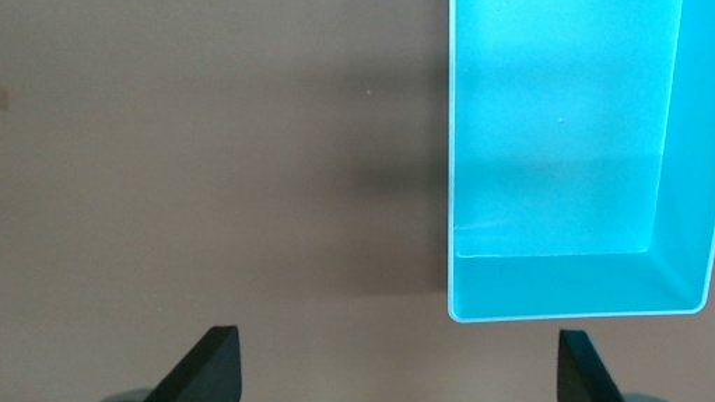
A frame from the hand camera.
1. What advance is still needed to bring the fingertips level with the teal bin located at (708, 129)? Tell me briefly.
Close to 31.9 cm.
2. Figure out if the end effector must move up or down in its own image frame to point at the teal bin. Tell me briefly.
Direction: up.
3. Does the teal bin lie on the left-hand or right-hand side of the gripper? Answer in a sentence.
The answer is right.
